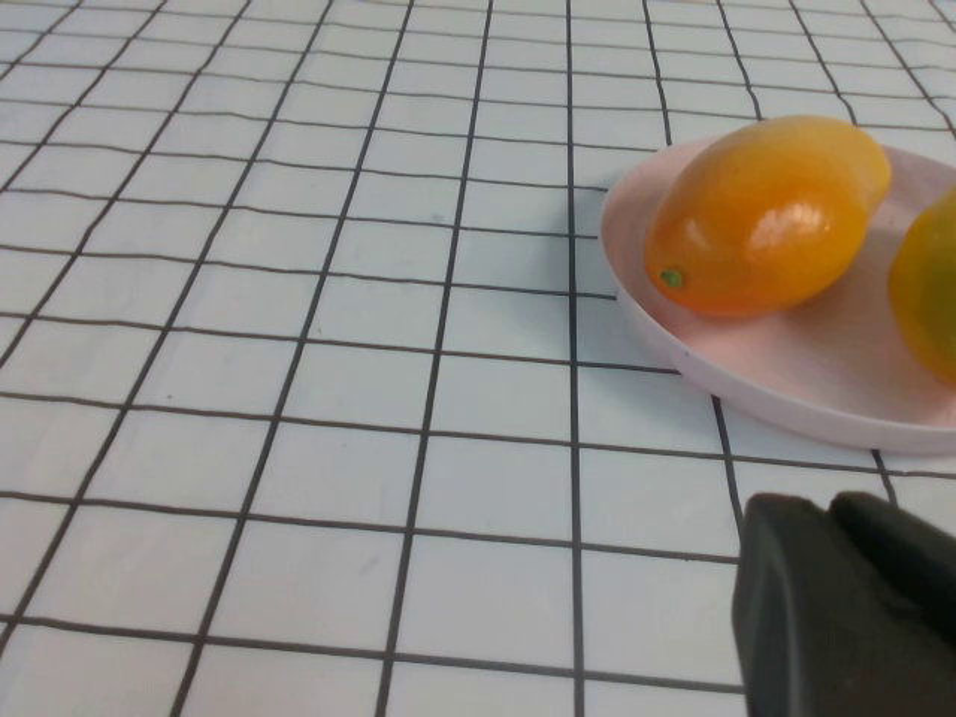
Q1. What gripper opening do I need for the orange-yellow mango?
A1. 2.6 in.

